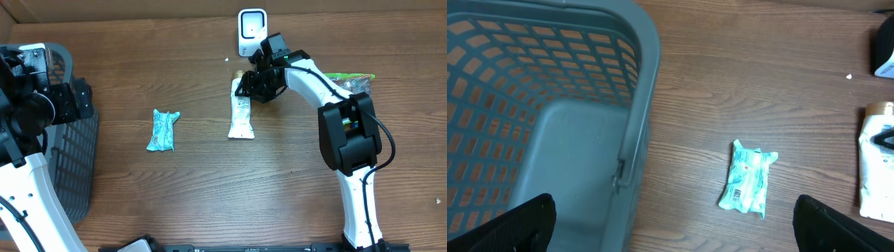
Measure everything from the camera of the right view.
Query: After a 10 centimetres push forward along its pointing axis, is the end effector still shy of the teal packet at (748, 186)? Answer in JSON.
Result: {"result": true}
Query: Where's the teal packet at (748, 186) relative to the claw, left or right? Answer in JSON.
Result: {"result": "right"}
